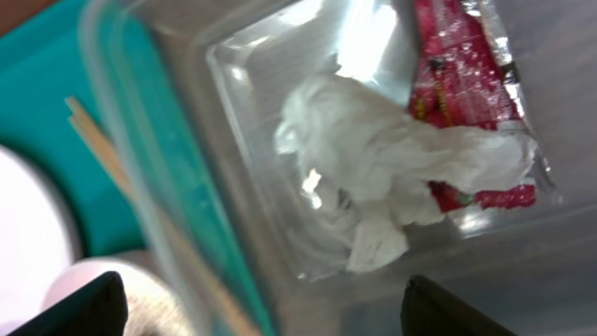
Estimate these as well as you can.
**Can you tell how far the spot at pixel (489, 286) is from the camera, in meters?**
0.24

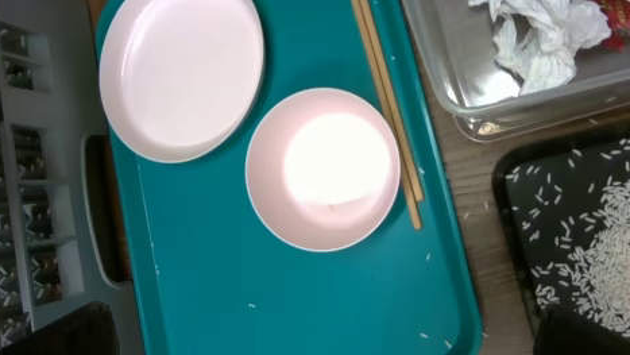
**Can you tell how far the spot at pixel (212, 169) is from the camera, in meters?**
0.41

